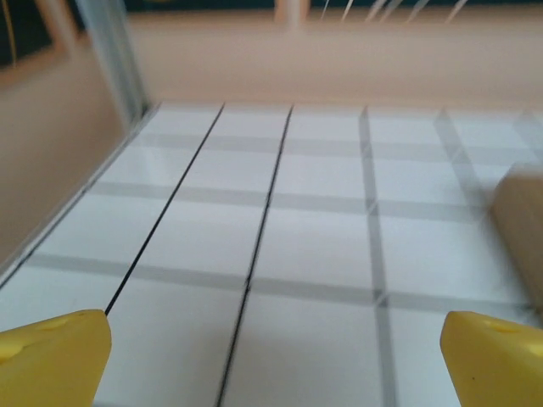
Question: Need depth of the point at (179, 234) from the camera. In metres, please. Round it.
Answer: ~0.31 m

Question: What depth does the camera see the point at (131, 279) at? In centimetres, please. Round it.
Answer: ~27 cm

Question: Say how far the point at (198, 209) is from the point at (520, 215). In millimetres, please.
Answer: ~278 mm

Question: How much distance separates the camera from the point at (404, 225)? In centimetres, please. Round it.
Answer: ~30 cm

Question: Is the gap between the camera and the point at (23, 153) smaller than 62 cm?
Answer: yes

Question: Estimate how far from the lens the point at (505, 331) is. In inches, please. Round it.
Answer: ~3 in

